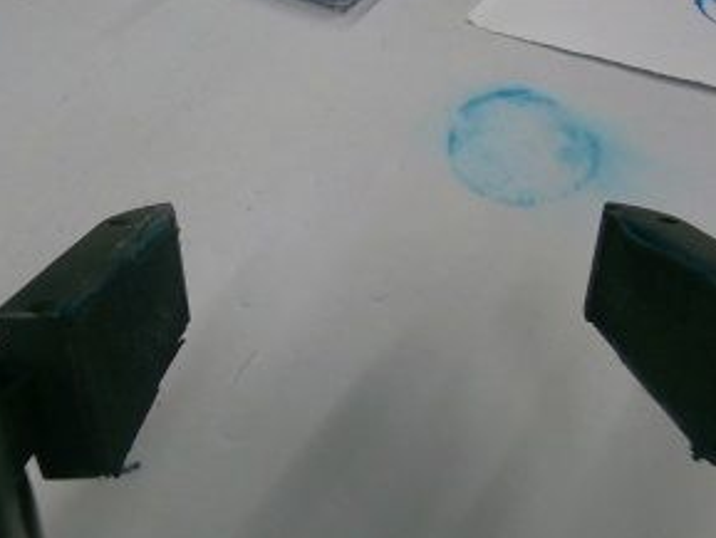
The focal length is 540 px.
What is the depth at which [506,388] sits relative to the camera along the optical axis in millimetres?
126

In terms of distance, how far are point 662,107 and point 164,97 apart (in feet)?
0.555

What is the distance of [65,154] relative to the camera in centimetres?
18.5

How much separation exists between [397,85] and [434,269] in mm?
76

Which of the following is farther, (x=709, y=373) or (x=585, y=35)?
(x=585, y=35)

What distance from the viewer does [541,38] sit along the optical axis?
19.0 cm

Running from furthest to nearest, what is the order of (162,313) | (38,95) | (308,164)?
(38,95)
(308,164)
(162,313)

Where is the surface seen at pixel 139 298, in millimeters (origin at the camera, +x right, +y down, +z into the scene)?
(-35, 5, 86)

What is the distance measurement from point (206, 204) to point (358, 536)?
0.105 metres

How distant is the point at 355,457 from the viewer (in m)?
0.121

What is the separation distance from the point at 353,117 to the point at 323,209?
0.129ft

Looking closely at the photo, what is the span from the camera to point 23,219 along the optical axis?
0.171 m

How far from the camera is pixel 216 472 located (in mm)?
122

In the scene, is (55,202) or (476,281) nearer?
(476,281)

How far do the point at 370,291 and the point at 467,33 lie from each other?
11.3 centimetres

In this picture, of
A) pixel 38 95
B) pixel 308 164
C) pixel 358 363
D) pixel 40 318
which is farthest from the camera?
pixel 38 95

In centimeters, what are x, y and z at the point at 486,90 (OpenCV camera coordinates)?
(4.3, -6.0, 18.0)

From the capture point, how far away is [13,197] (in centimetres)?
17.7

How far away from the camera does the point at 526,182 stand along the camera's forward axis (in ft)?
0.517

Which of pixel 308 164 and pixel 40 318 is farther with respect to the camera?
pixel 308 164

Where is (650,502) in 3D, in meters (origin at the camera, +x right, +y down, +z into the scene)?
(0.060, 0.048, 0.110)

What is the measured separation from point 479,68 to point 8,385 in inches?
6.66

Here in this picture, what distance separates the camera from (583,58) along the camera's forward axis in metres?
0.183
